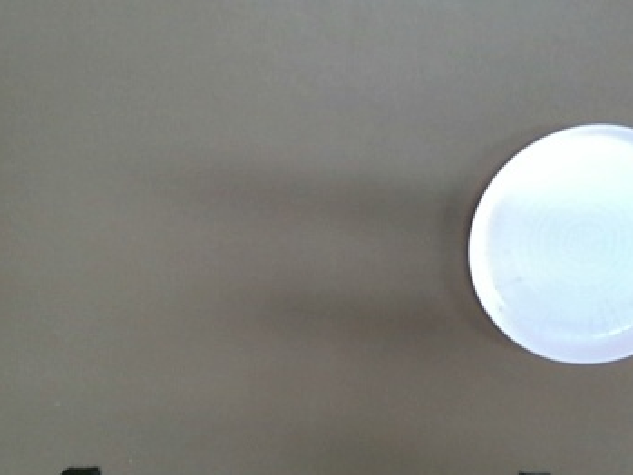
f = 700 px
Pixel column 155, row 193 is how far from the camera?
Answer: approx. 0.559 meters
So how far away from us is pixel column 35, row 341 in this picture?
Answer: approx. 0.598 meters
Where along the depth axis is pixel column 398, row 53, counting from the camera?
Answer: approx. 0.517 meters
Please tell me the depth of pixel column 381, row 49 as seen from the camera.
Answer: approx. 0.518 meters
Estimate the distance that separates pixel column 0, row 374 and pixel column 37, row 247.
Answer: approx. 0.118 meters
